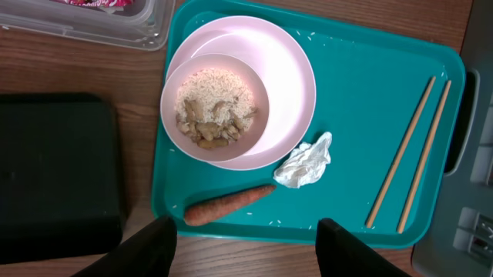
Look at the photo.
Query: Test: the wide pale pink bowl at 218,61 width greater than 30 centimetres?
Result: nope
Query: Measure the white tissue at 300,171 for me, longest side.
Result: around 9.1 centimetres
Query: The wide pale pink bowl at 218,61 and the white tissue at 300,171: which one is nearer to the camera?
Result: the wide pale pink bowl
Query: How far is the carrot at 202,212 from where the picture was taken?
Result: around 32.1 centimetres
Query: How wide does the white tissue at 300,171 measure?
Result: around 4.9 centimetres
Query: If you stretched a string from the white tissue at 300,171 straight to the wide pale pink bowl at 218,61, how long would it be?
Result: around 17.4 centimetres
